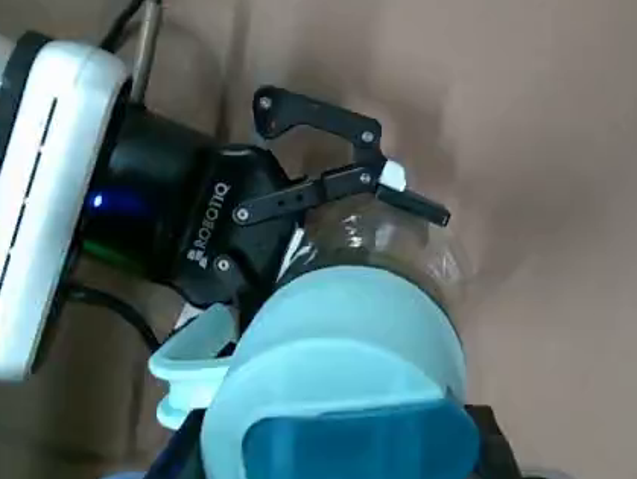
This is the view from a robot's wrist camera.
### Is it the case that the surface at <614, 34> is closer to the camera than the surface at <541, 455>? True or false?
True.

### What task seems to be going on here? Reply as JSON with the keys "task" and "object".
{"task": "handling a container with grippers", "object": "clear container with a light-blue top"}

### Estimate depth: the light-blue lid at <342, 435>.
~12.5 cm.

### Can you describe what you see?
A black Robotiq gripper attached to a white and black device is next to a clear container with a light-blue top and a darker blue flap, against a plain brownish surface.

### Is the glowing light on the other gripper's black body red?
No, the glowing light on it is blue.

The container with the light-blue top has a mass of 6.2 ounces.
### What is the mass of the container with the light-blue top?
Its mass is 6.2 ounces.

